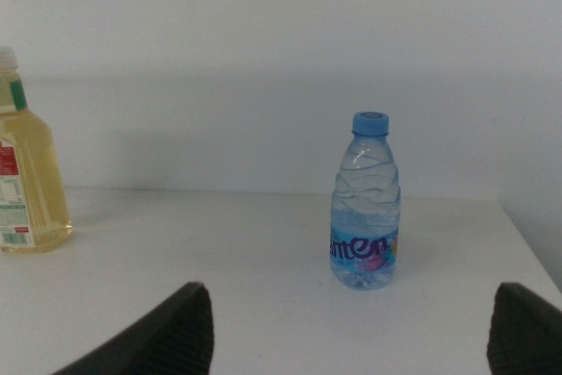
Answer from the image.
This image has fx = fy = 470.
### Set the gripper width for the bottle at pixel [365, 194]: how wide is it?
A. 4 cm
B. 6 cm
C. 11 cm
B

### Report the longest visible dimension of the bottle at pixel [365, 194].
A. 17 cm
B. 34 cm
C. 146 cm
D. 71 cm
A

